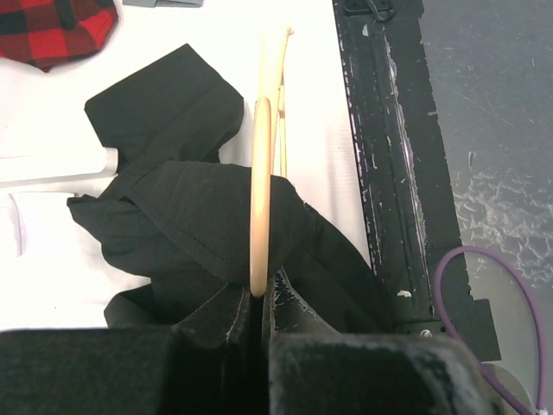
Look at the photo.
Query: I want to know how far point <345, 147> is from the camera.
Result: 426 millimeters
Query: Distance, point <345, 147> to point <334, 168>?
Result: 31 millimeters
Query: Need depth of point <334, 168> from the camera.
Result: 419 millimeters
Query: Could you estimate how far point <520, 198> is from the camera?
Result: 409 millimeters
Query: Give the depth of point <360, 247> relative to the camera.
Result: 399 millimeters
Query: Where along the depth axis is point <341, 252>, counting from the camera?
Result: 338 millimeters
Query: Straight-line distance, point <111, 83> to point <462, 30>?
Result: 481 millimeters
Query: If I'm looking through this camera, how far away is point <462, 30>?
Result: 457 millimeters
